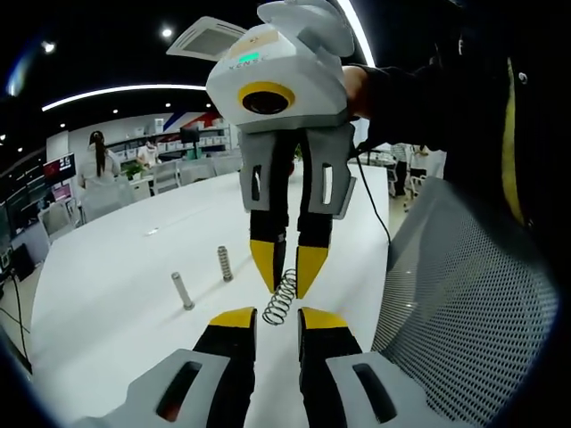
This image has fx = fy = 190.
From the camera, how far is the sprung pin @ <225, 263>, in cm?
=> 27.4cm
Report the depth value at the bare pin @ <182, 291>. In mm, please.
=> 210mm
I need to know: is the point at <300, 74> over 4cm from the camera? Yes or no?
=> yes
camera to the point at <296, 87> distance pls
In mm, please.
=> 72mm
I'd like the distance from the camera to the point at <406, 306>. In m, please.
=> 0.187m
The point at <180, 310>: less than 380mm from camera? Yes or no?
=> yes
